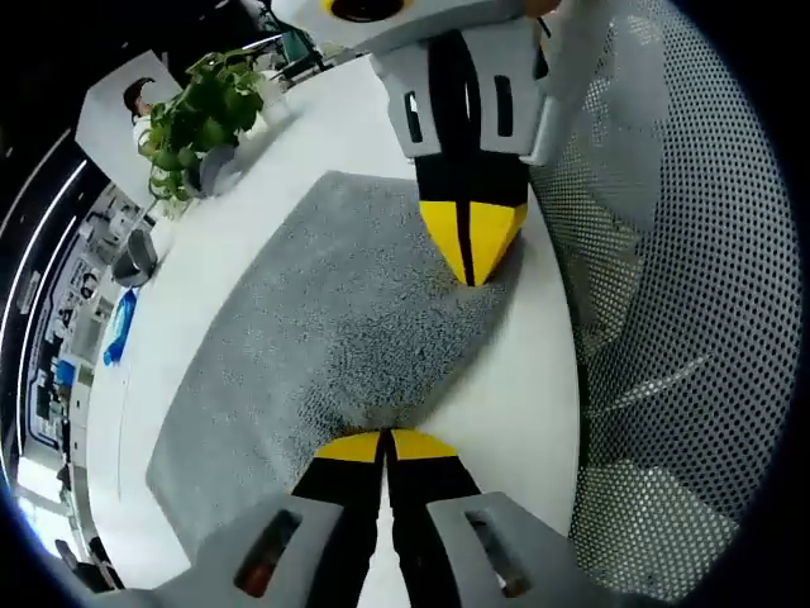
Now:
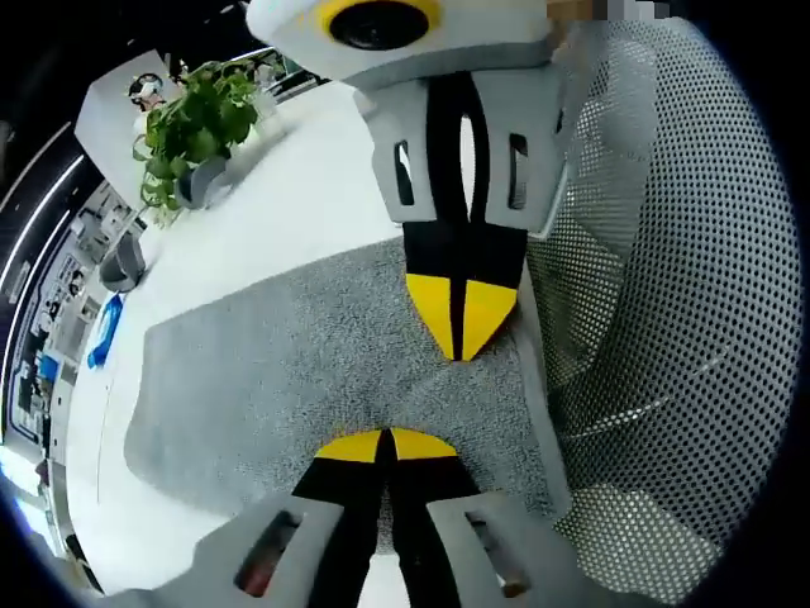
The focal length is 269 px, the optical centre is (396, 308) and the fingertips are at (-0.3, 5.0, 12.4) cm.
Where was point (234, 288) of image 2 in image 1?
[245, 266]
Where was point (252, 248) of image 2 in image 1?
[266, 228]
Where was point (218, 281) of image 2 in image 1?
[232, 264]
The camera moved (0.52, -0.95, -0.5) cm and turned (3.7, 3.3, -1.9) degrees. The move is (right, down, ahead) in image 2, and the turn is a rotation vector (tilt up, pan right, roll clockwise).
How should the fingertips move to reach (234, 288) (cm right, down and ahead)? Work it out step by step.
Same point in image 1: (245, 266)
Lens distortion: too large to triangulate
Estimated depth ≈ 23.2 cm
Right of the camera ≈ -16.1 cm
Down from the camera ≈ -2.0 cm
From the fingertips = (right, down, depth) - fingertips = (-16.1, -2.0, 23.2) - (-0.3, 5.0, 12.4) = (-15.8, -7.0, 10.8) cm
Would closing now pinch that exact spot? no
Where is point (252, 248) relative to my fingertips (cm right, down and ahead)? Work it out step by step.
Same point in image 1: (266, 228)
Lens distortion: too large to triangulate
Estimated depth ≈ 25.9 cm
Right of the camera ≈ -15.8 cm
Down from the camera ≈ -6.5 cm
From the fingertips = (right, down, depth) - fingertips = (-15.8, -6.5, 25.9) - (-0.3, 5.0, 12.4) = (-15.5, -11.5, 13.5) cm
Would closing now pinch that exact spot? no
